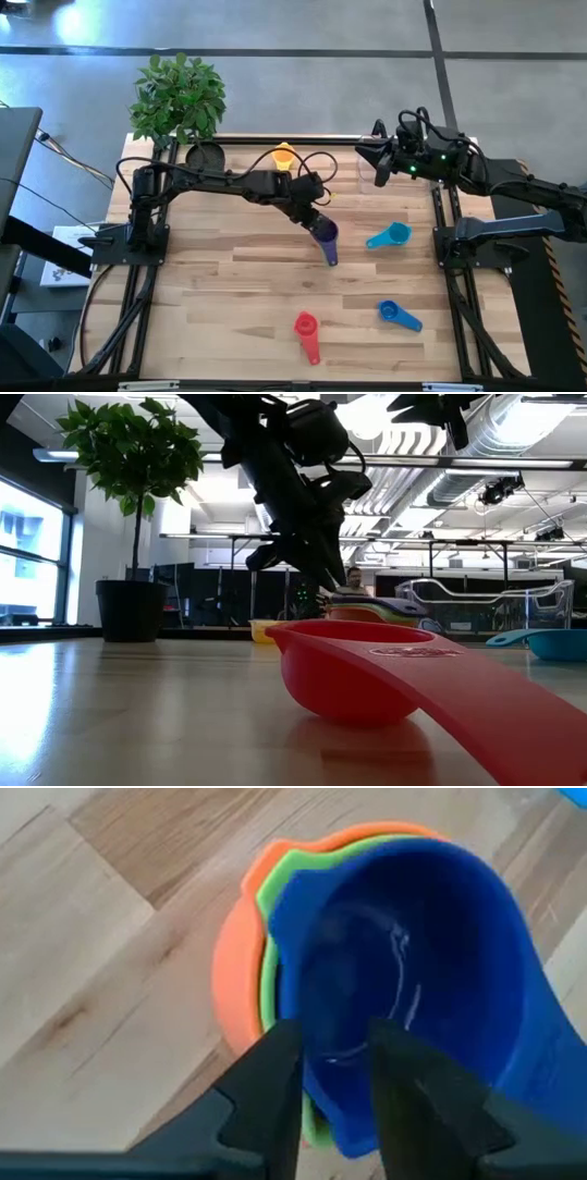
The purple cup at (426, 961), left of the hand or right of it?
Options: right | left
right
how far should the hand go to the side and up or down to be in front of the green cup at (270, 889)
Options: left by 1.5 cm, up by 2.6 cm | left by 1.5 cm, down by 2.6 cm
left by 1.5 cm, up by 2.6 cm
How far is the purple cup at (426, 961) from where the picture was taken?
Options: 17.3 cm | 37.6 cm | 7.9 cm | 3.6 cm
17.3 cm
